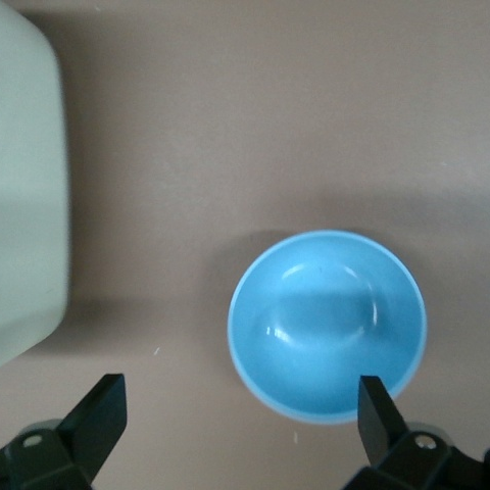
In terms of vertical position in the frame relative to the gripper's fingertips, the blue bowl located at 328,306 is further up.
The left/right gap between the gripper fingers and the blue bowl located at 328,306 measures 0.06 meters right.
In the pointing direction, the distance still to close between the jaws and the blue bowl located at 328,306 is 0.15 meters.
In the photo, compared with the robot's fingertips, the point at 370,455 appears lower.
